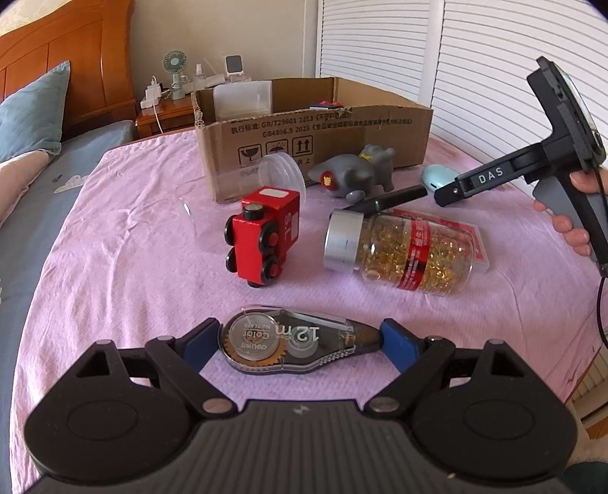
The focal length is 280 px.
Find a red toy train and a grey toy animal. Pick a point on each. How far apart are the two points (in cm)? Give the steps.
Red toy train: pixel (260, 235), depth ≈ 14.9 cm
Grey toy animal: pixel (349, 177), depth ≈ 21.5 cm
Gap in the image plane ≈ 7.8 cm
Depth gap = 21.5 - 14.9 = 6.6 cm
Total distance = √(gap in the image plane² + depth gap²) = √(7.8² + 6.6²) = 10.2 cm
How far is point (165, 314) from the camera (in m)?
0.162
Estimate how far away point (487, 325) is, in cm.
15.4
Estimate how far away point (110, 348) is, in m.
0.078
